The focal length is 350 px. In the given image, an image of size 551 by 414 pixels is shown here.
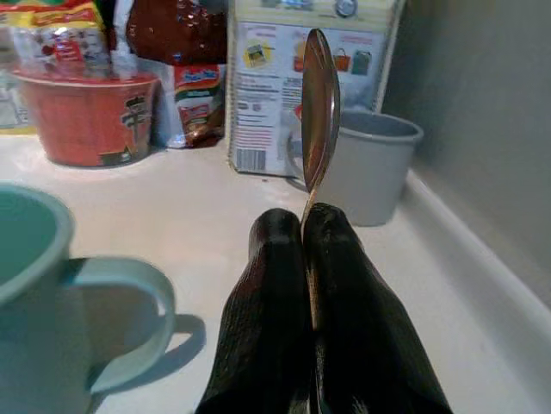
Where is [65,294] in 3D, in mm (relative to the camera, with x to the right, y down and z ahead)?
(-67, 30, 112)

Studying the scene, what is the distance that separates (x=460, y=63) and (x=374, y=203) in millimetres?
122

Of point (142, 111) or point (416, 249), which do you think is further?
point (142, 111)

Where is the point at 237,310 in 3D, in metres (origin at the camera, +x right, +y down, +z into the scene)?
(-0.007, 0.020, 0.065)

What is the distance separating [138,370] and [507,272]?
0.20 meters

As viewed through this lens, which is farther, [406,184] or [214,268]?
[406,184]

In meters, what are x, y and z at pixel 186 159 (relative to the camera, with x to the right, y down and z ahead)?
(-0.098, -0.048, 0.397)

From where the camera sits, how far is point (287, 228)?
8.8 centimetres

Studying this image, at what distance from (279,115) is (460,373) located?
249mm

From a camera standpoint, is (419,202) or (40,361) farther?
(419,202)

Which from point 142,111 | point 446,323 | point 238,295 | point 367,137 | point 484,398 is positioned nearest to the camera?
point 238,295

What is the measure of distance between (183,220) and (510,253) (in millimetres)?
224

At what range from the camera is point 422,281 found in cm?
23.5

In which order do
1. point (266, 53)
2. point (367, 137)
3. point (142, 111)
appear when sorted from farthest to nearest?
1. point (142, 111)
2. point (266, 53)
3. point (367, 137)

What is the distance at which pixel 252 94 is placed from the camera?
325mm

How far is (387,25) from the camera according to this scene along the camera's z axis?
0.29 metres

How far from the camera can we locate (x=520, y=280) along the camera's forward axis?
0.619ft

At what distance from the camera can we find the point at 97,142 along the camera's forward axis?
0.34 meters

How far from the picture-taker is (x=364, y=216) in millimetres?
291

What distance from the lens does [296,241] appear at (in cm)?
8.3

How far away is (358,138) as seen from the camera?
0.26 meters

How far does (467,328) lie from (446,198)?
102 mm

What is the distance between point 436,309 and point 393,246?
6.6 centimetres
